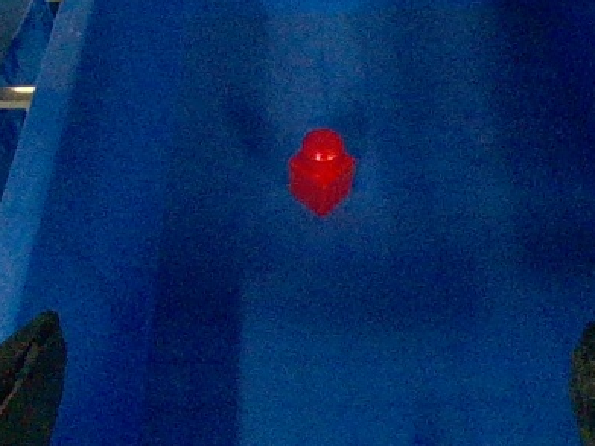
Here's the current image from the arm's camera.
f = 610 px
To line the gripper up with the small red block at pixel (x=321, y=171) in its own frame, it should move 2.4cm right and 11.0cm down.
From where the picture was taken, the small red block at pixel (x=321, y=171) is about 38.6cm away.
